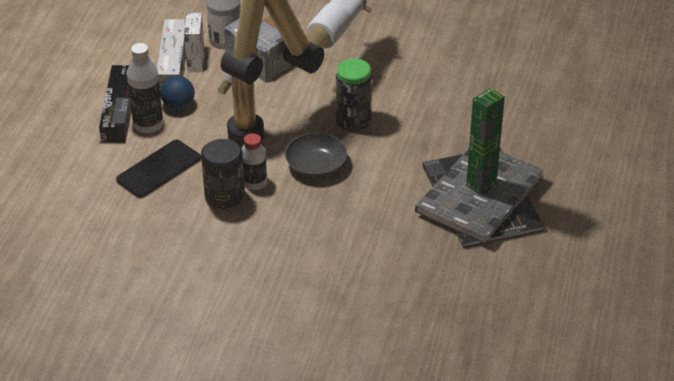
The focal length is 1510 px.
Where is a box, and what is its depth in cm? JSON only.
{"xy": [172, 50], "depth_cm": 301.5}
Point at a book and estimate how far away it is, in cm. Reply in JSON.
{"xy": [475, 207], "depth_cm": 269.4}
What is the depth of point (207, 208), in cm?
273.5
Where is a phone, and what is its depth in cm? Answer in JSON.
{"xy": [158, 168], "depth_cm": 280.2}
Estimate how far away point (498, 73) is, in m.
3.019
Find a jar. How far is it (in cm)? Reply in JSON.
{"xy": [354, 94], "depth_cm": 282.2}
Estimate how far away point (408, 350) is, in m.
2.485
